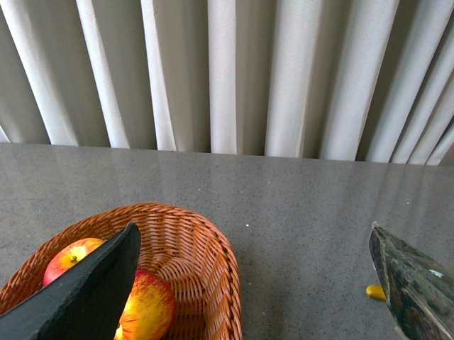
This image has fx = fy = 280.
The red apple seen at (x=82, y=247) is located 282 mm from the end effector's fingertips.
Laterally, the basket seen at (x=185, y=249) lies away from the gripper tips by 65 mm left.
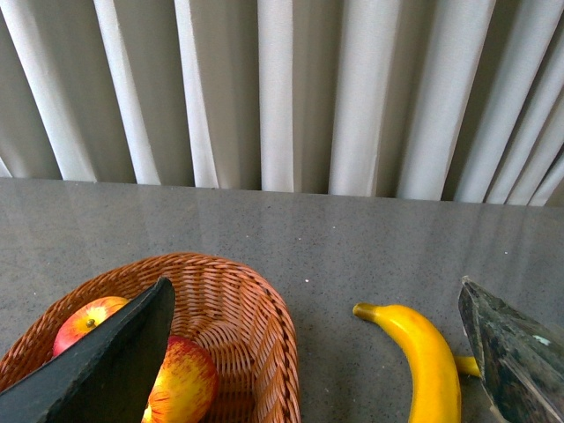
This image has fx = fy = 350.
The banana seen at (x=435, y=400) is located 264 mm from the end effector's fingertips.
Laterally, the basket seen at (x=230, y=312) lies away from the gripper tips by 65 mm left.
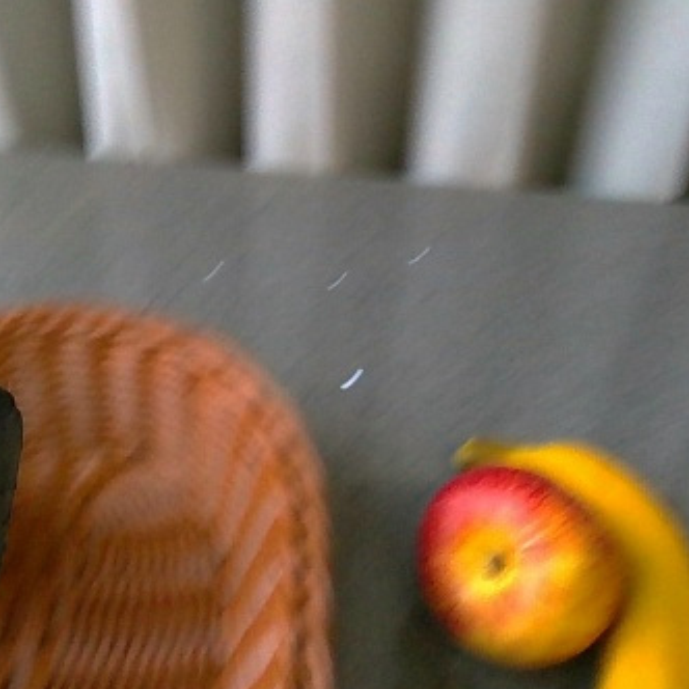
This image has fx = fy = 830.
The red apple seen at (x=519, y=571) is located 225 mm from the end effector's fingertips.
Laterally, the basket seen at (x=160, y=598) lies away from the gripper tips by 51 mm left.
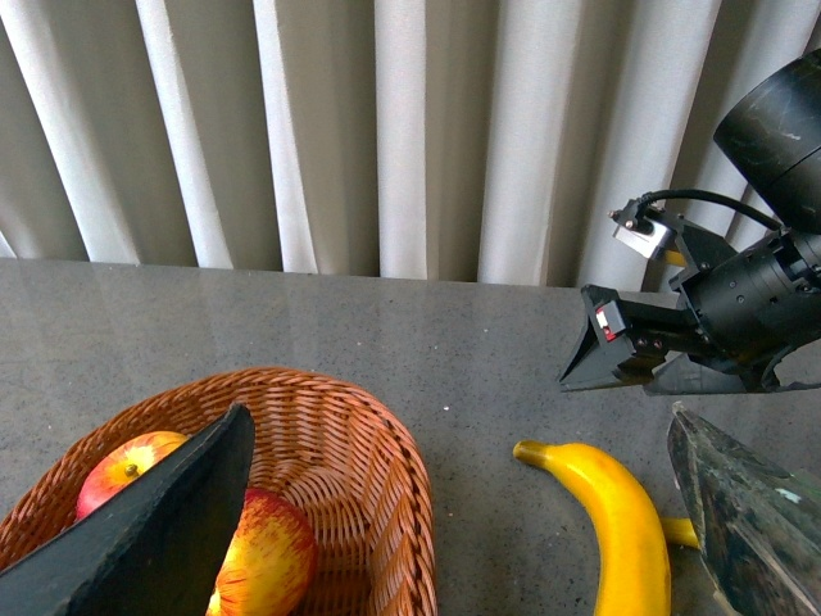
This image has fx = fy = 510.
The basket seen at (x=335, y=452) is located 301 mm from the end effector's fingertips.
Laterally, the red apple seen at (x=132, y=458) lies away from the gripper tips by 179 mm left.
